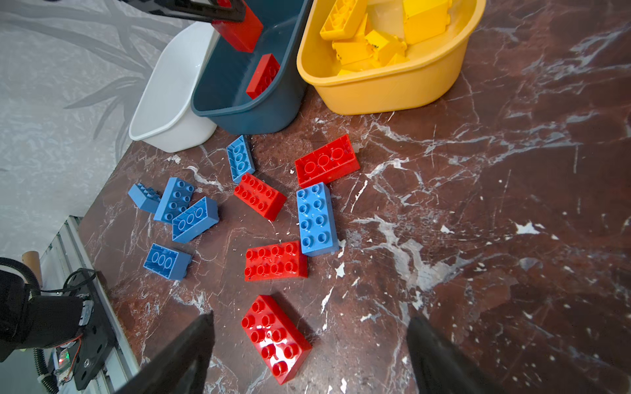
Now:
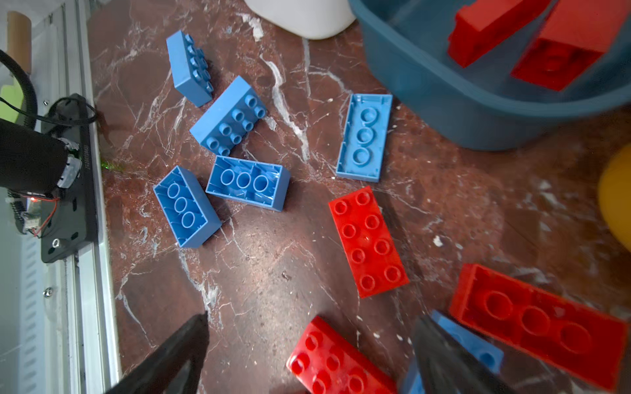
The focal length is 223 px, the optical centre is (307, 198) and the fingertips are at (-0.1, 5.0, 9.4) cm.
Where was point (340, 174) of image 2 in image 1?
[236, 180]
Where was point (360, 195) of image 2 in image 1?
[243, 177]
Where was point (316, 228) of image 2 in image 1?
[240, 214]
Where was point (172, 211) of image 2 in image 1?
[157, 267]
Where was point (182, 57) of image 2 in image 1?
[139, 193]
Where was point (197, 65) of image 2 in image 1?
[149, 192]
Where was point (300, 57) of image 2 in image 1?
[202, 153]
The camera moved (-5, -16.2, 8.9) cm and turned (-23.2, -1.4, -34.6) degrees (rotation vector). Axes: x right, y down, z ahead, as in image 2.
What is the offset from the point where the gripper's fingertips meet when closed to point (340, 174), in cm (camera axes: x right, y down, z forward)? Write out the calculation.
Same point in image 1: (236, 180)
Lens distortion: small
Without the rotation = (236, 180) rotated by (23.2, 1.4, 34.6) degrees = (286, 42)
Disparity in y = 42 - 174 = -132 px
Pixels from centre = 42 - 198 = -156 px
Depth = (focal length * move down - pixels from centre * move ahead) / disparity = (223 * (-16.2) - (-156) * 8.9) / (-132) = (-3612.6 - (-1388.4)) / (-132) = -2224.2 / (-132) = 16.8 cm
Right of the camera = (x - centre x) * depth / focal length = (340 - 307) * 16.8 / 223 = 2.5 cm
Down from the camera = (y - centre y) * depth / focal length = (174 - 198) * 16.8 / 223 = -1.8 cm
From the fingertips = (right, down, depth) - fingertips = (2.5, -1.8, 16.8) - (-0.1, 5.0, 9.4) = (2.6, -6.8, 7.4) cm
Between the fingers? no
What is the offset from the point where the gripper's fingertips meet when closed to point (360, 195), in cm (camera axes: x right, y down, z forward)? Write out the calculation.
Same point in image 1: (243, 177)
Lens distortion: small
Without the rotation = (243, 177) rotated by (23.2, 1.4, 34.6) degrees = (295, 44)
Disparity in y = 44 - 195 = -151 px
Pixels from centre = 44 - 198 = -154 px
Depth = (focal length * move down - pixels from centre * move ahead) / disparity = (223 * (-16.2) - (-154) * 8.9) / (-151) = (-3612.6 - (-1370.6)) / (-151) = -2242 / (-151) = 14.8 cm
Right of the camera = (x - centre x) * depth / focal length = (360 - 307) * 14.8 / 223 = 3.5 cm
Down from the camera = (y - centre y) * depth / focal length = (195 - 198) * 14.8 / 223 = -0.2 cm
From the fingertips = (right, down, depth) - fingertips = (3.5, -0.2, 14.8) - (-0.1, 5.0, 9.4) = (3.6, -5.2, 5.4) cm
Between the fingers? no
